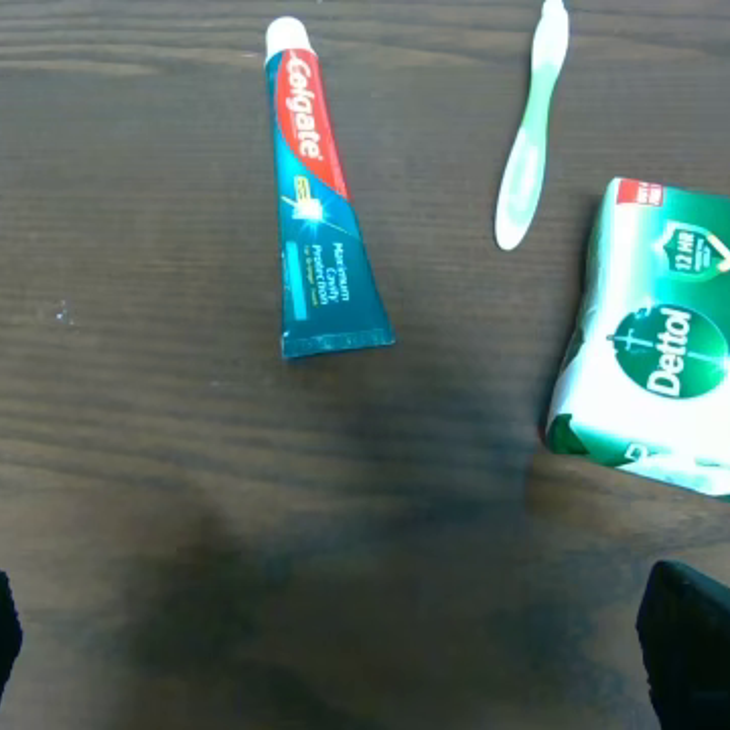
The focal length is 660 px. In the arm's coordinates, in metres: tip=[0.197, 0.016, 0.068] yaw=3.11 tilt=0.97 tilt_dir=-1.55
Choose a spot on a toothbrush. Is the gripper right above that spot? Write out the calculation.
Toothbrush: pixel (524, 171)
Spot straight below the gripper: (327, 657)
Error right in the picture ≈ 0.069 m
Error up in the picture ≈ 0.154 m
Picture right, in the arm's axes = (cos(yaw), sin(yaw)) = (cos(3.11), sin(3.11)) = (-1.000, 0.032)
Picture up, in the arm's axes = (-sin(yaw), cos(yaw)) = (-0.032, -1.000)
Move = error right * picture right + error up * picture up = 0.069 * (-1.000, 0.032) + 0.154 * (-0.032, -1.000) = (-0.074, -0.152) m
Target = tip + move = (0.197, 0.016) + (-0.074, -0.152) = (0.123, -0.136) m
Distance to move = sqrt((-0.074)^2 + (-0.152)^2) = 0.169 m
Lined up (within 0.02 m)? 0.169 >= 0.02, so no
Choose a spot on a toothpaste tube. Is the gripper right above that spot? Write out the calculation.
Toothpaste tube: pixel (335, 317)
Spot straight below the gripper: (327, 657)
Error right in the picture ≈ 0.004 m
Error up in the picture ≈ 0.095 m
Picture right, in the arm's axes = (cos(yaw), sin(yaw)) = (cos(3.11), sin(3.11)) = (-1.000, 0.032)
Picture up, in the arm's axes = (-sin(yaw), cos(yaw)) = (-0.032, -1.000)
Move = error right * picture right + error up * picture up = 0.004 * (-1.000, 0.032) + 0.095 * (-0.032, -1.000) = (-0.007, -0.095) m
Target = tip + move = (0.197, 0.016) + (-0.007, -0.095) = (0.190, -0.079) m
Distance to move = sqrt((-0.007)^2 + (-0.095)^2) = 0.095 m
Lined up (within 0.02 m)? 0.095 >= 0.02, so no
